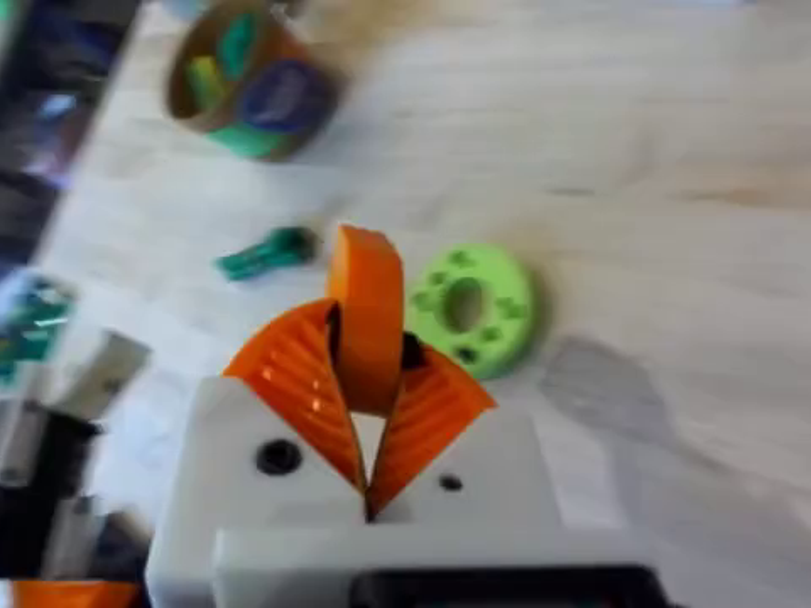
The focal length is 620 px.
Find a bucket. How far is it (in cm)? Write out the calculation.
Position in the image: (271, 110)
Edges: (200, 132), (295, 38)
Span in the image = √((295 - 200)² + (132 - 38)²) = 134 px
Actual span ≈ 11.6 cm
Distance = focal length × actual span / span in the image = 620 × 11.6 / 134 = 53.7 cm
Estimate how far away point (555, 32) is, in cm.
44.3
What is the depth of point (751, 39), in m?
0.355
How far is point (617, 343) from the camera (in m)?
0.340
